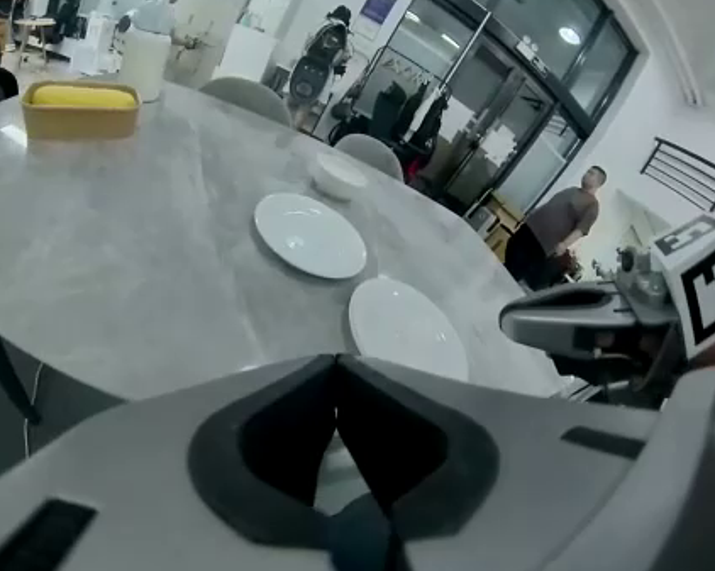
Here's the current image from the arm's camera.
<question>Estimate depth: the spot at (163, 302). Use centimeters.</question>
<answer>It's about 16.4 centimeters away.</answer>
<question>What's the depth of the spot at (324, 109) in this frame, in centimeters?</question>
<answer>Estimated at 264.4 centimeters.</answer>
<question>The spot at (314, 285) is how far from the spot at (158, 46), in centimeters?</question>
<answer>I'd say 48.9 centimeters.</answer>
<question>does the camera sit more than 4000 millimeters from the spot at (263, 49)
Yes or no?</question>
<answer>no</answer>
